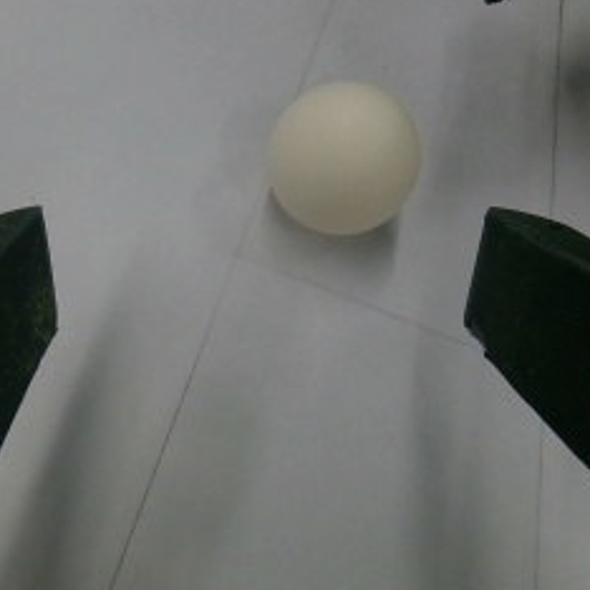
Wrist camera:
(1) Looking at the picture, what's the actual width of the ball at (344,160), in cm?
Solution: About 3.8 centimeters.
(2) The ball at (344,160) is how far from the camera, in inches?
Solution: The ball at (344,160) sits about 5.1 inches away.
